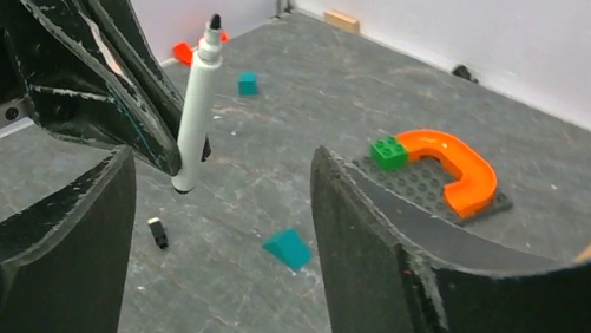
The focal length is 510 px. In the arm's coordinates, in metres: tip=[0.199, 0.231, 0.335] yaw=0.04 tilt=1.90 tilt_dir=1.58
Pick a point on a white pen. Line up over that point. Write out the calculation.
White pen: at (201, 89)
Where the gripper would land: below the picture
Error right in the picture ≈ -0.005 m
Error up in the picture ≈ 0.016 m
Picture right, in the arm's axes = (cos(yaw), sin(yaw)) = (cos(0.04), sin(0.04)) = (0.999, 0.040)
Picture up, in the arm's axes = (-sin(yaw), cos(yaw)) = (-0.040, 0.999)
Move = error right * picture right + error up * picture up = -0.005 * (0.999, 0.040) + 0.016 * (-0.040, 0.999) = (-0.006, 0.016) m
New position = tip + move = (0.199, 0.231) + (-0.006, 0.016) = (0.193, 0.247) m
Distance to move = sqrt((-0.006)^2 + 0.016^2) = 0.017 m
Lined up already (within 0.02 m)? 0.017 < 0.02, so yes
